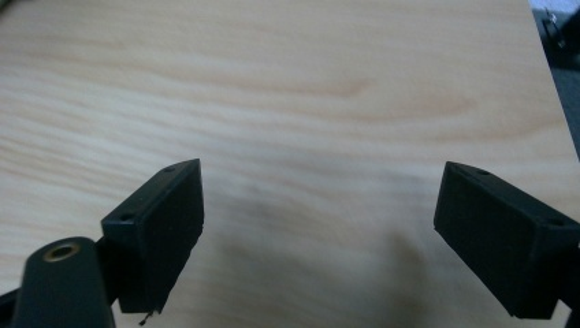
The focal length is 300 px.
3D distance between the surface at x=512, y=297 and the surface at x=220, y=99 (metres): 0.133
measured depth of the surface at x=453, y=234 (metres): 0.087
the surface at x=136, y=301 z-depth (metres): 0.065
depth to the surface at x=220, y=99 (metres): 0.148
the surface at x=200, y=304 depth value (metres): 0.104
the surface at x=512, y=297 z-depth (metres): 0.068
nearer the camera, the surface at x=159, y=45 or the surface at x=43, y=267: surface at x=43, y=267
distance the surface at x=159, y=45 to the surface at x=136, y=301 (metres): 0.146
